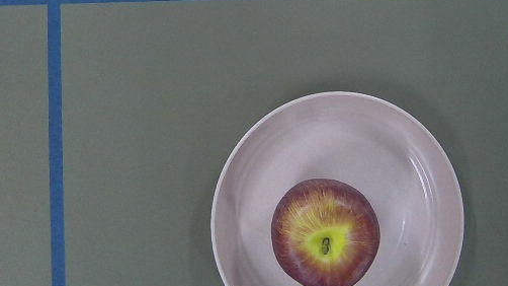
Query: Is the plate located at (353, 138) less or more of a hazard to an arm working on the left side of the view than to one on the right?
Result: less
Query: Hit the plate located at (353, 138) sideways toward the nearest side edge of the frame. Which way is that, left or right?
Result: right
